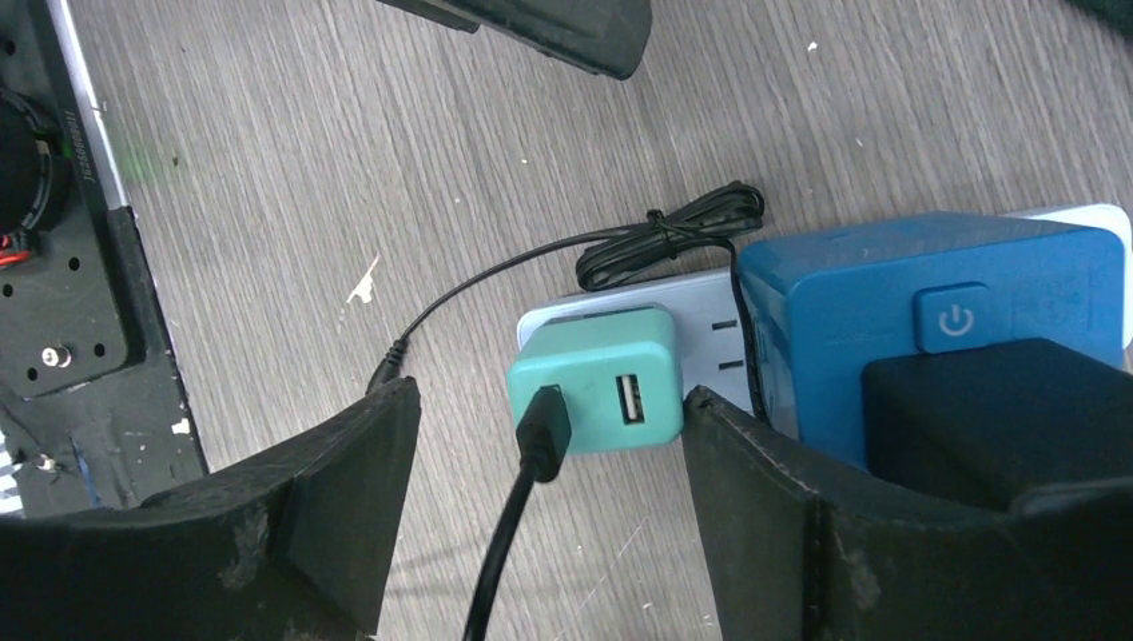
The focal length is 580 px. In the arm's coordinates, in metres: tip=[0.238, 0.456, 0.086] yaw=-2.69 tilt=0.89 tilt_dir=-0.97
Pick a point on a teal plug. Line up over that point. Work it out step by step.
Teal plug: pixel (600, 354)
Going straight down, the gripper lands at: (547, 397)
Gap right in the picture ≈ 0.015 m
Gap up in the picture ≈ 0.012 m
Picture right, in the arm's axes = (cos(yaw), sin(yaw)) = (cos(-2.69), sin(-2.69)) = (-0.900, -0.436)
Picture up, in the arm's axes = (-sin(yaw), cos(yaw)) = (0.436, -0.900)
Move = gap right · picture right + gap up · picture up = 0.015 · (-0.900, -0.436) + 0.012 · (0.436, -0.900) = (-0.008, -0.017) m
New position = tip + move = (0.238, 0.456) + (-0.008, -0.017) = (0.230, 0.439) m
Distance to move = √((-0.008)² + (-0.017)²) = 0.019 m
Lined up to begin with (within 0.02 m)? 0.019 < 0.02, so yes
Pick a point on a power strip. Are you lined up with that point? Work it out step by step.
Power strip: pixel (694, 294)
Going straight down, the gripper lands at: (547, 397)
Gap right in the picture ≈ 0.039 m
Gap up in the picture ≈ 0.028 m
Picture right, in the arm's axes = (cos(yaw), sin(yaw)) = (cos(-2.69), sin(-2.69)) = (-0.900, -0.436)
Picture up, in the arm's axes = (-sin(yaw), cos(yaw)) = (0.436, -0.900)
Move = gap right · picture right + gap up · picture up = 0.039 · (-0.900, -0.436) + 0.028 · (0.436, -0.900) = (-0.023, -0.042) m
New position = tip + move = (0.238, 0.456) + (-0.023, -0.042) = (0.215, 0.414) m
Distance to move = √((-0.023)² + (-0.042)²) = 0.048 m
Lined up (within 0.02 m)? 0.048 ≥ 0.02, so no
